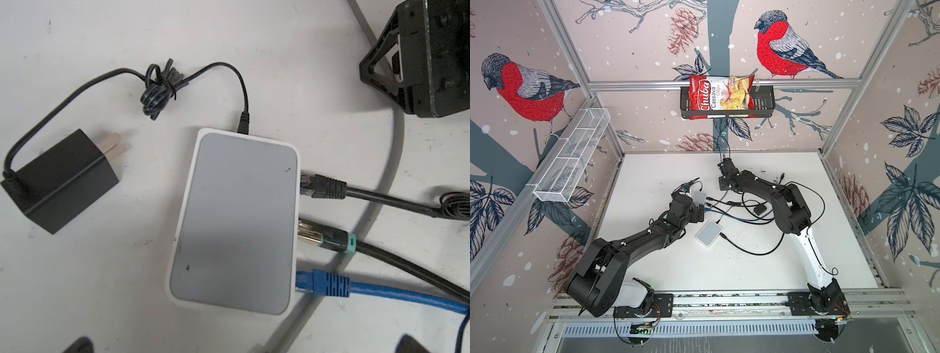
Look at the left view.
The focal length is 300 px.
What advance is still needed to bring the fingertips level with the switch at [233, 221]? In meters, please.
roughly 0.086m

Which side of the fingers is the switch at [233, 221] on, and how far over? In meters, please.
0.003m left

